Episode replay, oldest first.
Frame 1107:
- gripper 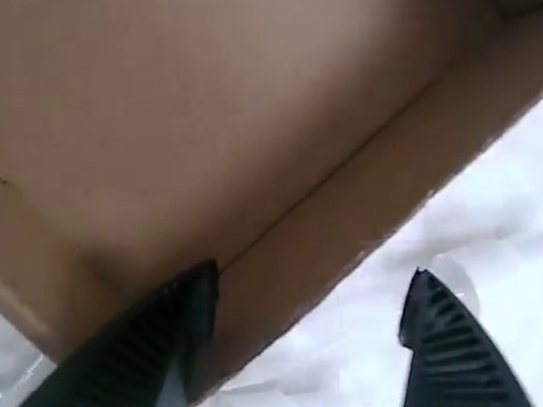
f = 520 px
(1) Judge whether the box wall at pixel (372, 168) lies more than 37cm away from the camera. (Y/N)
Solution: N
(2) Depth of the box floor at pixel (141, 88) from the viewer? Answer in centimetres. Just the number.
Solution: 15.3
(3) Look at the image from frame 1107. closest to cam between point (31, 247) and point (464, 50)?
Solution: point (31, 247)
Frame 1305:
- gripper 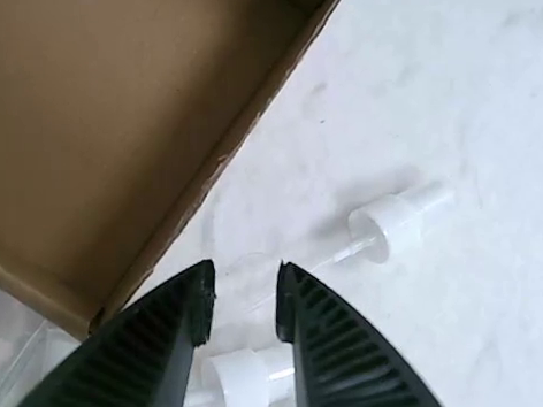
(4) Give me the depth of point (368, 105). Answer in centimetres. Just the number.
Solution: 25.4
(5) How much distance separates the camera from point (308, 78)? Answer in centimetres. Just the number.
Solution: 24.7
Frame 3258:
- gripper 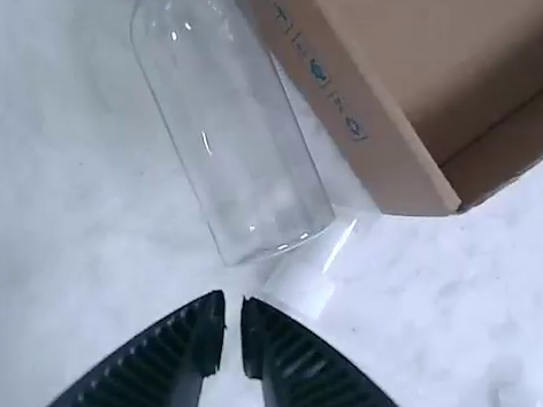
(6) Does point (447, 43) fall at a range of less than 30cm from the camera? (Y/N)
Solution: Y
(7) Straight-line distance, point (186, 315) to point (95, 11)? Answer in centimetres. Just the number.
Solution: 13.2
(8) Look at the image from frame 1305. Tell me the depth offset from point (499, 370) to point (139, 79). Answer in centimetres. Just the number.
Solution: -3.4
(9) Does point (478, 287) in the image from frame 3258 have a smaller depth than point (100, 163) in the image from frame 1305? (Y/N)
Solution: N
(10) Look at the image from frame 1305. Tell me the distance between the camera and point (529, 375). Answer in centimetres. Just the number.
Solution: 24.8
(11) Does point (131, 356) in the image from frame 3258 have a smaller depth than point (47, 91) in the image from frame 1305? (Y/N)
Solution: Y
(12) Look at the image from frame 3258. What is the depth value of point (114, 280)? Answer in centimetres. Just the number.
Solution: 19.8
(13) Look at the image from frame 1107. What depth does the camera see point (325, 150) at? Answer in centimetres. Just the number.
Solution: 16.7
